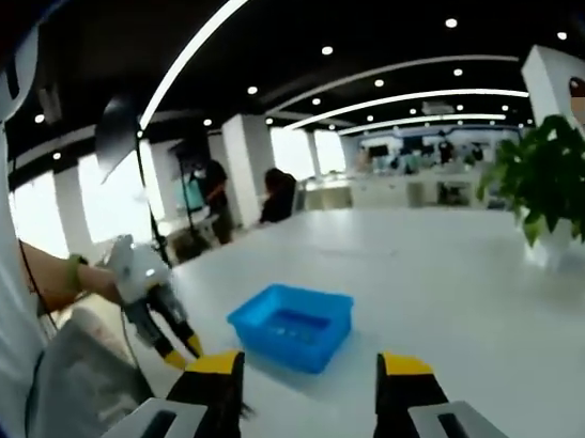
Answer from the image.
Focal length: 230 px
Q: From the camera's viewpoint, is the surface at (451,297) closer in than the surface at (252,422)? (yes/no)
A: no
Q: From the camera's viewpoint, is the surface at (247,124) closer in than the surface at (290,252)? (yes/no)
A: no
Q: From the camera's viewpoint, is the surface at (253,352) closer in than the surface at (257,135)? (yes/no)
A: yes
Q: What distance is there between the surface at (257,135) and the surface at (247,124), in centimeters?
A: about 29 cm
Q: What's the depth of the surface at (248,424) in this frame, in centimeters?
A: about 17 cm
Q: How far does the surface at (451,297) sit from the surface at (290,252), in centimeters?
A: about 51 cm
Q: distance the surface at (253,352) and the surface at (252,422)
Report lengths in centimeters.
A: about 13 cm
